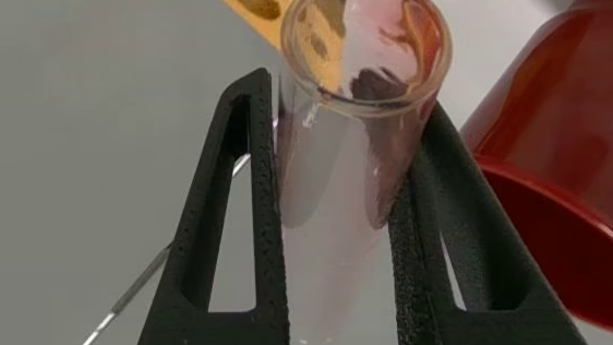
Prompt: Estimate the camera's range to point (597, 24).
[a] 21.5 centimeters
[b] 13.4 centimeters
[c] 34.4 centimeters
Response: a

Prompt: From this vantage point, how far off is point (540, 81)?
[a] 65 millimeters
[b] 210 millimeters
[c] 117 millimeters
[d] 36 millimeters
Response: b

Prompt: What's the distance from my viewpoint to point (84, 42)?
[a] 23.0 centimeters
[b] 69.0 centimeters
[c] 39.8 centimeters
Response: c

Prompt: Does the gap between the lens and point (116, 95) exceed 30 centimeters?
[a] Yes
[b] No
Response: a

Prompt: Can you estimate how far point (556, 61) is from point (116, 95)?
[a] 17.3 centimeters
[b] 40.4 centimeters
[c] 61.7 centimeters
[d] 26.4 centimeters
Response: d

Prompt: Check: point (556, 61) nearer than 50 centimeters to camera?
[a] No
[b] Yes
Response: b

